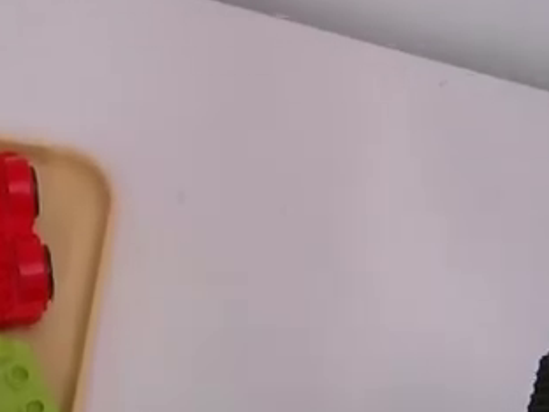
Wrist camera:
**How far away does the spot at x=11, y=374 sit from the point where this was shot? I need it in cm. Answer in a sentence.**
The camera sees the spot at x=11, y=374 at a depth of 28.2 centimeters.

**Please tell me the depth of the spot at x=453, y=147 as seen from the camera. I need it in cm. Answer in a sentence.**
The spot at x=453, y=147 is at a depth of 47.5 centimeters.

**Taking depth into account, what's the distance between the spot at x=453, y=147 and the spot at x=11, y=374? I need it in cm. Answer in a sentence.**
The segment joining the spot at x=453, y=147 and the spot at x=11, y=374 has a length of 31.9 centimeters.

